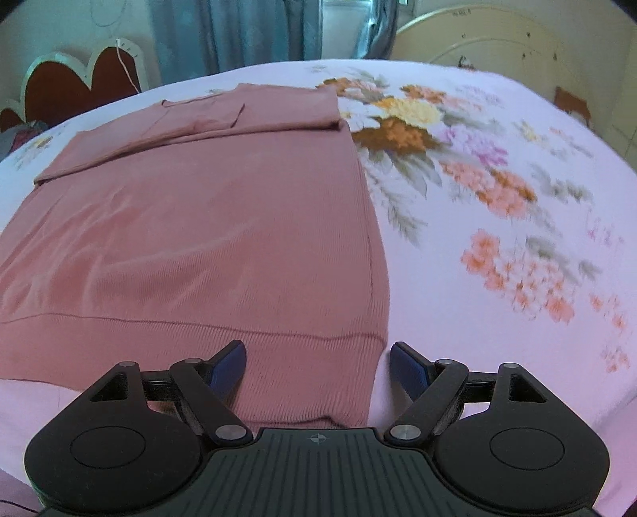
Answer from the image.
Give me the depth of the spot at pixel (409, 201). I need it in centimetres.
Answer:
24.3 cm
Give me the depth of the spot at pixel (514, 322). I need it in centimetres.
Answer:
16.4 cm
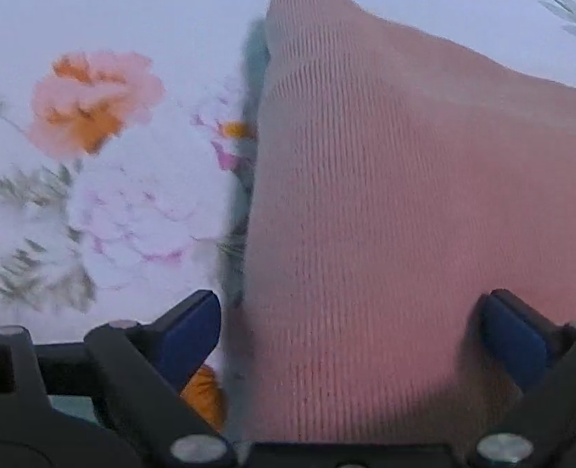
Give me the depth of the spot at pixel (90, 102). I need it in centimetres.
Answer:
20.0 cm
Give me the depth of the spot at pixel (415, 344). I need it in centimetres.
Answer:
12.9 cm
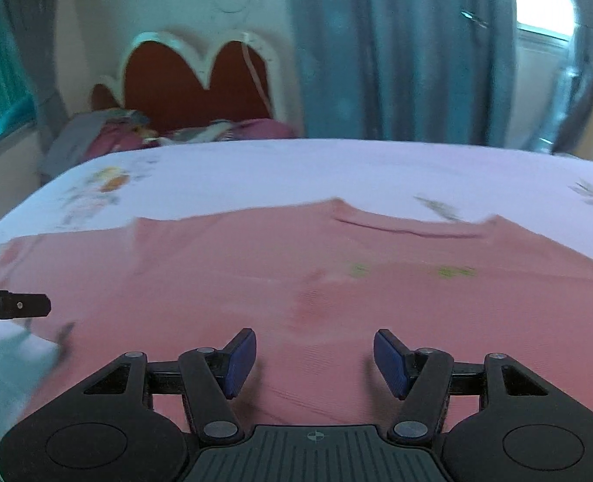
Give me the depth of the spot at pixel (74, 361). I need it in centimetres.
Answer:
20.7 cm
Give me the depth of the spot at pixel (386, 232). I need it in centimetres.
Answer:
28.3 cm
